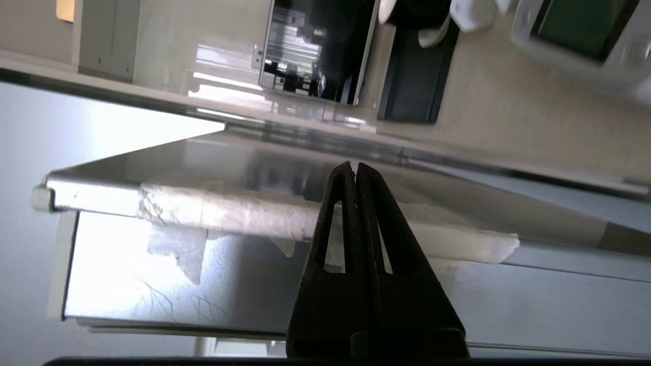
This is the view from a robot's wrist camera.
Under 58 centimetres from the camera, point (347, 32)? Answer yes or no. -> no
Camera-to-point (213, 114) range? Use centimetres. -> Roughly 76.7 centimetres.
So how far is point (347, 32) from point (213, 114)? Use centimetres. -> About 43.6 centimetres apart.
